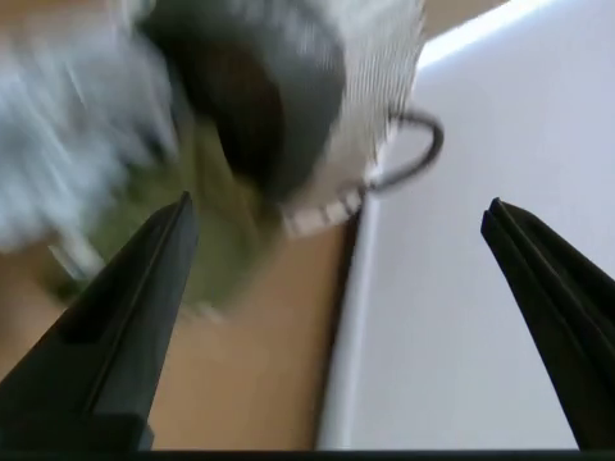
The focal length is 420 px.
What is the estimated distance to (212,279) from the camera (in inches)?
12.72

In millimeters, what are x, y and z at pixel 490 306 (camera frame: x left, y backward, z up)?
(-307, -687, -128)

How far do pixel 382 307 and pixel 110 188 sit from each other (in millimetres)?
684

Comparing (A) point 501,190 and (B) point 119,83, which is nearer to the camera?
(B) point 119,83

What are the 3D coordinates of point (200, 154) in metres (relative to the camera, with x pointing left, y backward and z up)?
(0.080, -0.314, 0.057)

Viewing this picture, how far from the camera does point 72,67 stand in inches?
11.07

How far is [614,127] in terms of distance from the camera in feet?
2.00

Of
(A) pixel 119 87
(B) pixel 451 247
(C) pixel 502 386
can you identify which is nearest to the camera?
(A) pixel 119 87

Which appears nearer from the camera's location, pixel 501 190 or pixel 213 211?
pixel 213 211

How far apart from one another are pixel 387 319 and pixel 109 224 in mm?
672

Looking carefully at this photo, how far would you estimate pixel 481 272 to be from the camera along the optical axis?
720mm

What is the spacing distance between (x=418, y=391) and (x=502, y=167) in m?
0.44

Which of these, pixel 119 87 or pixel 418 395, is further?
pixel 418 395

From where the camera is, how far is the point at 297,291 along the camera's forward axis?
82.8 centimetres

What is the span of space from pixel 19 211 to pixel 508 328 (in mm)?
657

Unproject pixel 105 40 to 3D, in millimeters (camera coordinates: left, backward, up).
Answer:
(145, -298, 137)

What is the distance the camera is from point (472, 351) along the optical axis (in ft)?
2.26

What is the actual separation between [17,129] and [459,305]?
0.68 m

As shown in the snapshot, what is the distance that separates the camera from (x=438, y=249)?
808 mm

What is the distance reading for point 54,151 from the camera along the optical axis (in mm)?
276

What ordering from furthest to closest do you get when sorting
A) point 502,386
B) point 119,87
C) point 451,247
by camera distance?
point 451,247, point 502,386, point 119,87

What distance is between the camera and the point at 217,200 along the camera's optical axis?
31.3 cm

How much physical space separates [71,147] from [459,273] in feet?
2.16
